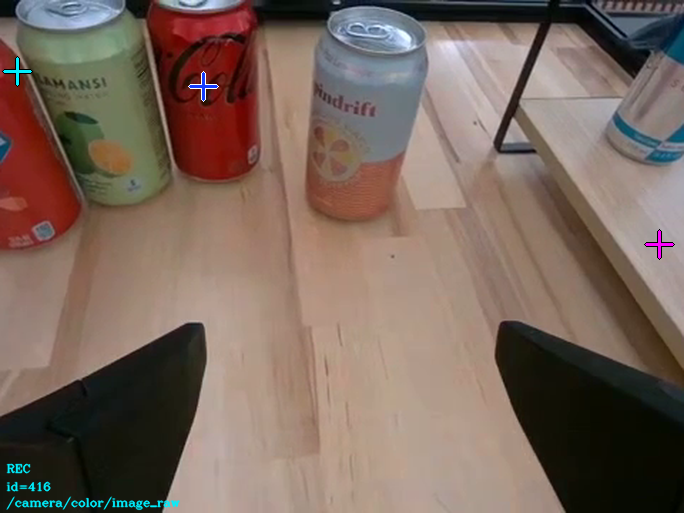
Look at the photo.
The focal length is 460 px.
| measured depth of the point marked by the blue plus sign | 27.3 centimetres |
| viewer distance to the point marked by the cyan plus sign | 22.3 centimetres |
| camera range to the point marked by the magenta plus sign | 28.4 centimetres |
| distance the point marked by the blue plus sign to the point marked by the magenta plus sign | 28.8 centimetres |
